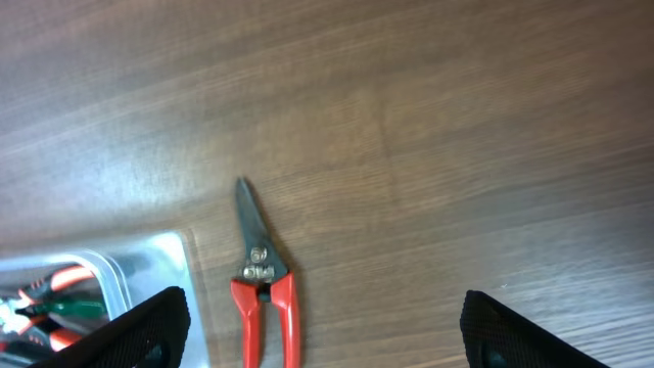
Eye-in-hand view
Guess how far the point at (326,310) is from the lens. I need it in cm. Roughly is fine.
about 26 cm
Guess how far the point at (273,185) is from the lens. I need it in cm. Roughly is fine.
about 26 cm
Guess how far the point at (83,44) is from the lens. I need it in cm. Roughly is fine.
about 26 cm
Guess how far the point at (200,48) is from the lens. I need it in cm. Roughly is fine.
about 25 cm
